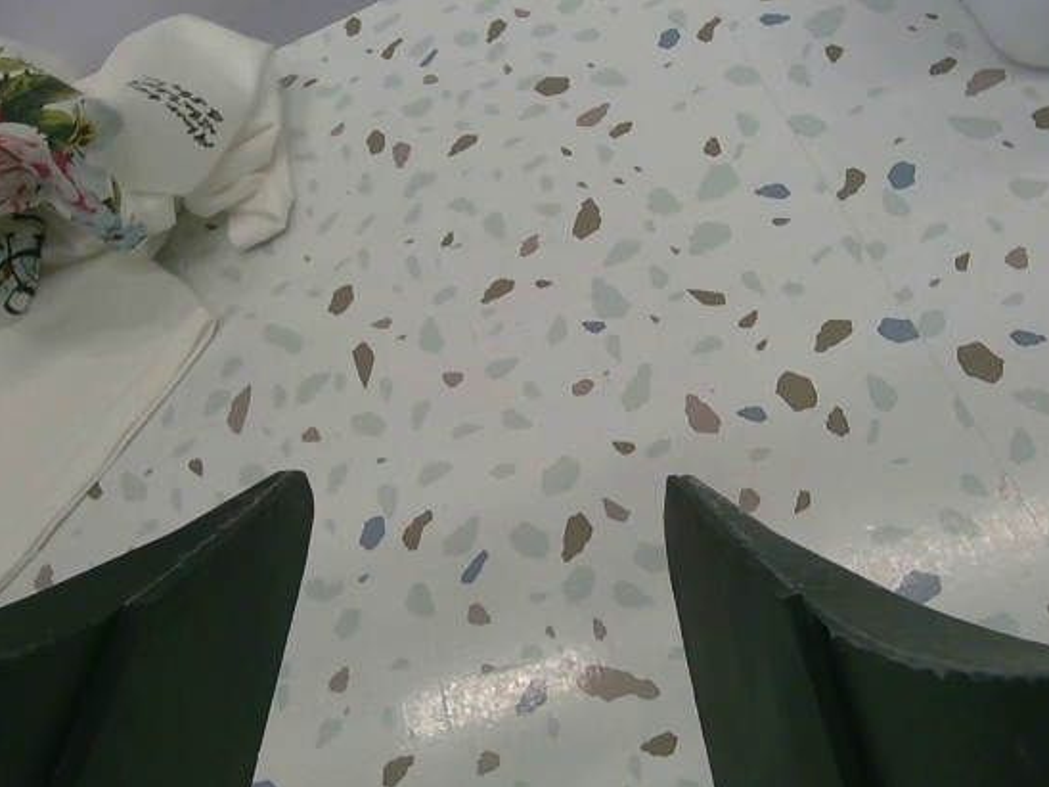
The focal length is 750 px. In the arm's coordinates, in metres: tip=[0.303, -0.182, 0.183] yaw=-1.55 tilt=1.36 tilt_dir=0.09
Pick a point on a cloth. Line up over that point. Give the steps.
Cloth: at (69, 370)
Where the gripper would land: (637, 637)
Offset right in the image ≈ -0.313 m
Offset up in the image ≈ 0.160 m
Image right, in the arm's axes = (cos(yaw), sin(yaw)) = (cos(-1.55), sin(-1.55)) = (0.021, -1.000)
Image up, in the arm's axes = (-sin(yaw), cos(yaw)) = (1.000, 0.021)
Move = offset right × image right + offset up × image up = -0.313 × (0.021, -1.000) + 0.160 × (1.000, 0.021) = (0.153, 0.316) m
New position = tip + move = (0.303, -0.182) + (0.153, 0.316) = (0.456, 0.134) m
Length of the move = √(0.153² + 0.316²) = 0.351 m
Already lined up (within 0.02 m)? 0.351 ≥ 0.02, so no
